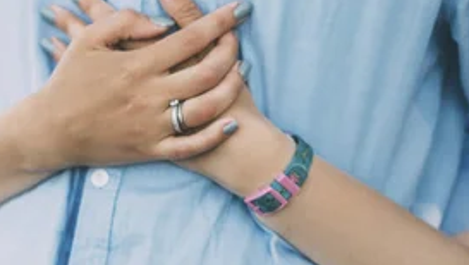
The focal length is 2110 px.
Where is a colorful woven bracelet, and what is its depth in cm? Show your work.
Location: (284, 181)
Endpoints: (258, 212), (311, 148)
Apparent size = √((311 - 258)² + (212 - 148)²) = 83 px
Physical size ≈ 5.8 cm
Distance from the camera = focal length × physical size / apparent size = 2110 × 5.8 / 83 = 147.4 cm
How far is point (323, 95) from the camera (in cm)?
150.9
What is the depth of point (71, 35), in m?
1.531
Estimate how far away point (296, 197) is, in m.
1.487
